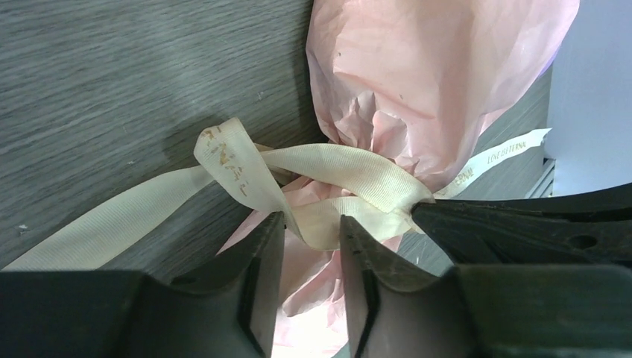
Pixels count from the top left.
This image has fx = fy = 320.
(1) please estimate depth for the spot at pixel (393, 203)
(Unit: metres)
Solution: 0.17m
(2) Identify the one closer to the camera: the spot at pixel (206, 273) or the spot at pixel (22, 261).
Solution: the spot at pixel (206, 273)
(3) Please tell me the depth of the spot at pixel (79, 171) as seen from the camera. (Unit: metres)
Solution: 0.13m
